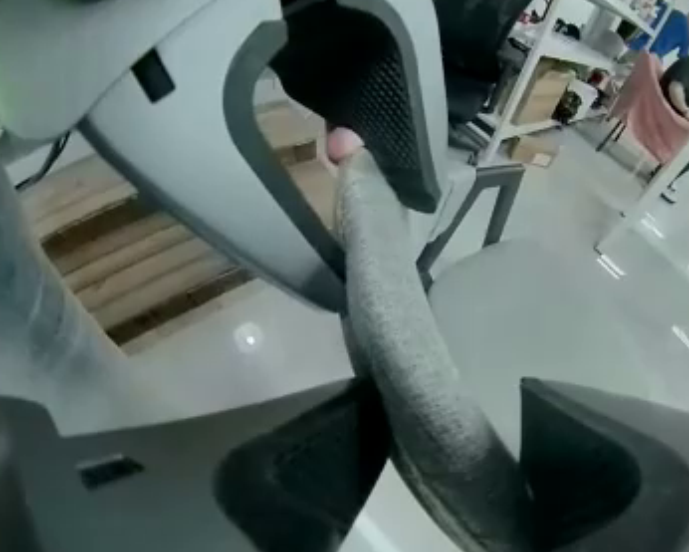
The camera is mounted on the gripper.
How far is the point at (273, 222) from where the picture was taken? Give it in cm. 10.5 centimetres.
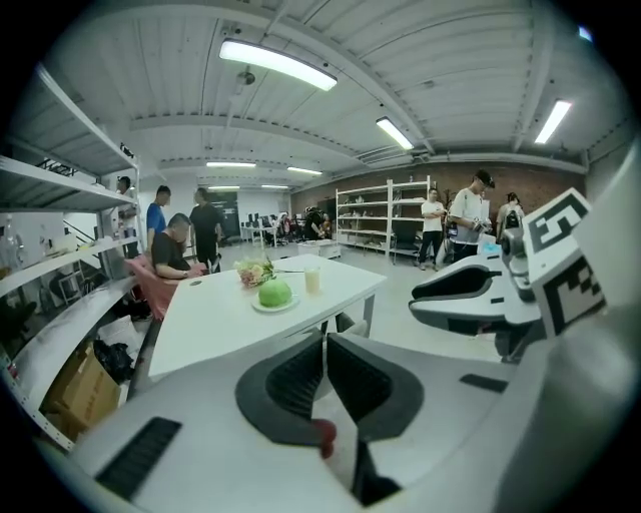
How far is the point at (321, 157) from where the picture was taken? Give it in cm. 403.7 centimetres.
